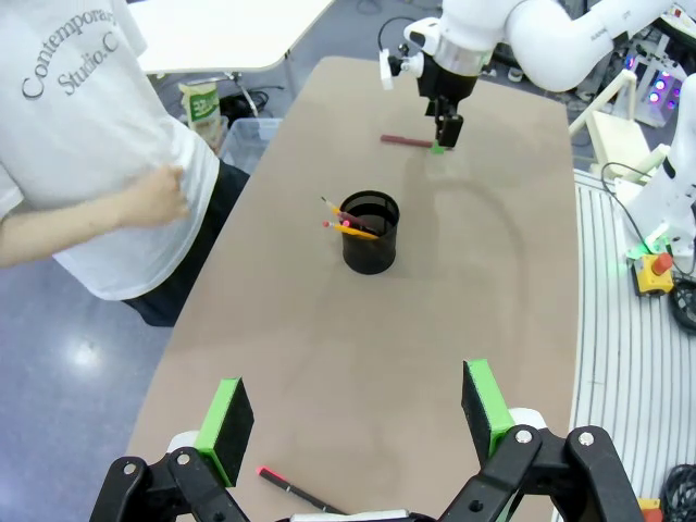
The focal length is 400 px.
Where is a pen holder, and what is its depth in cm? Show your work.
Position in the image: (368, 256)
Edges: (369, 190), (372, 273)
Size in pixels = √((372 - 369)² + (273 - 190)²) = 83 px
Real size ≈ 12.1 cm
Distance = focal length · real size / size in pixels = 400 · 12.1 / 83 = 58.3 cm
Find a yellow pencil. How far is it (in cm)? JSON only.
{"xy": [344, 228], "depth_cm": 52.2}
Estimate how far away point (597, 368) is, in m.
0.631
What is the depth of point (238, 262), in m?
0.617
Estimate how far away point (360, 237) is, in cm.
51.6
